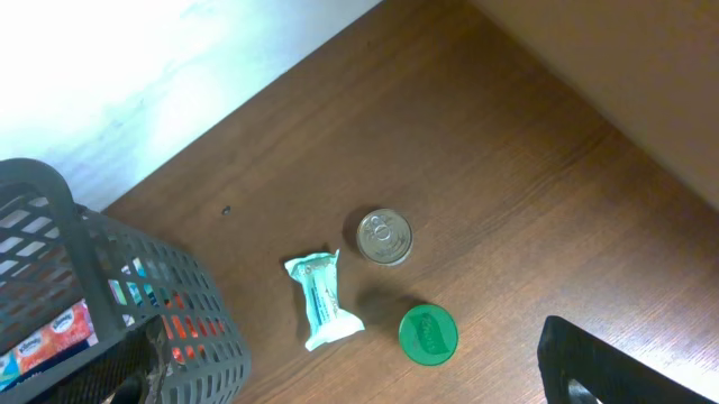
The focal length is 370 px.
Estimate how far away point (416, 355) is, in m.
0.399
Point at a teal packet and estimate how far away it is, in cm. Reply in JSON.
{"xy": [335, 323], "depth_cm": 45.6}
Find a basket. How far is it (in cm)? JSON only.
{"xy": [75, 257], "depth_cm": 28.1}
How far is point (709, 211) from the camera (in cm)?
46.2
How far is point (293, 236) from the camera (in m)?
0.548
